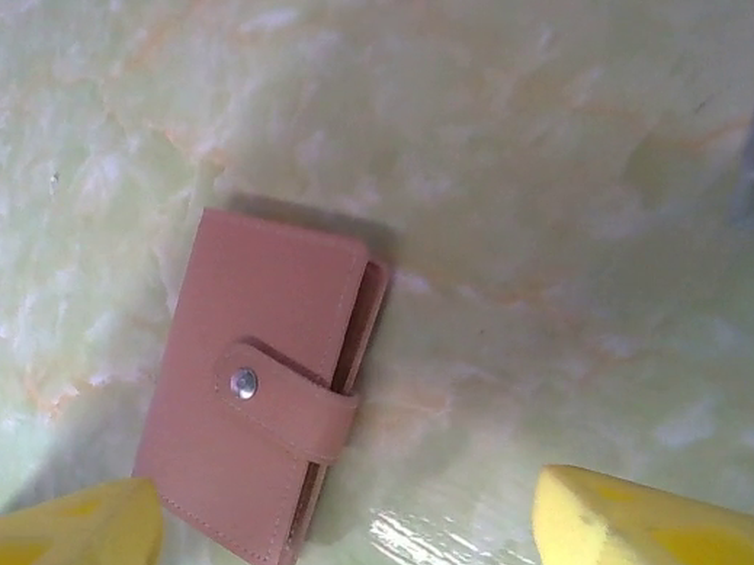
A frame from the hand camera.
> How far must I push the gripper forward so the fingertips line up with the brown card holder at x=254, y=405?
It's 7.6 cm.
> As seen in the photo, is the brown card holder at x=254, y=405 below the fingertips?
No.
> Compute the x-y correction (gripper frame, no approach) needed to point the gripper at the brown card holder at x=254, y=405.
It's 2.7 cm left and 4.0 cm down.
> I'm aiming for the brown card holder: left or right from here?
Left.
